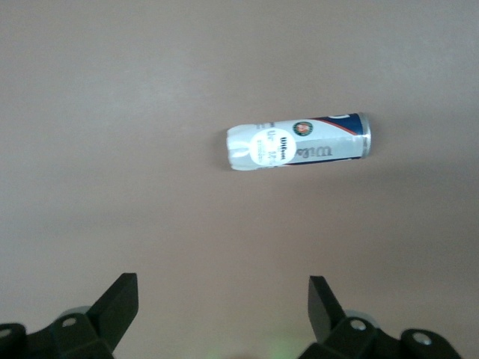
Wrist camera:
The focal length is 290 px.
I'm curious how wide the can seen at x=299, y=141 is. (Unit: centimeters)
approx. 6.8 cm
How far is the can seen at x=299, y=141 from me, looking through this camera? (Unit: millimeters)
approx. 437 mm
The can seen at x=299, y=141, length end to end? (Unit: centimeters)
approx. 26.3 cm
